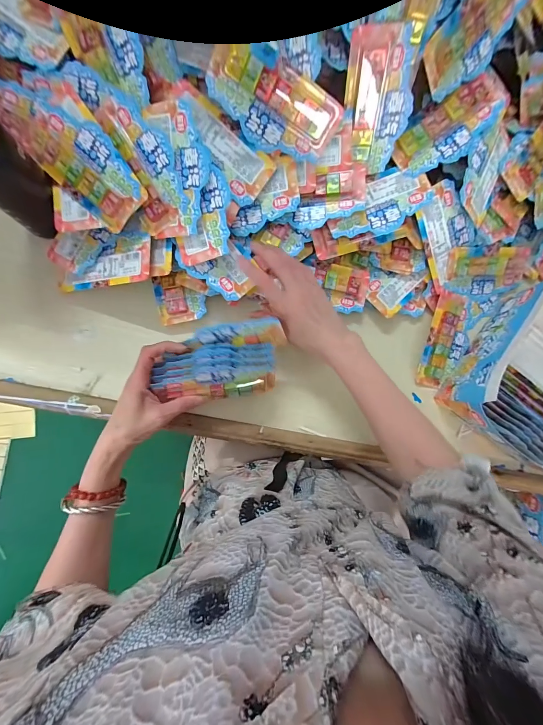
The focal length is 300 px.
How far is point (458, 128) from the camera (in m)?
0.38
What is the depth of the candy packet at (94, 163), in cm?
34.1
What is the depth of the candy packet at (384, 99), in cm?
35.0
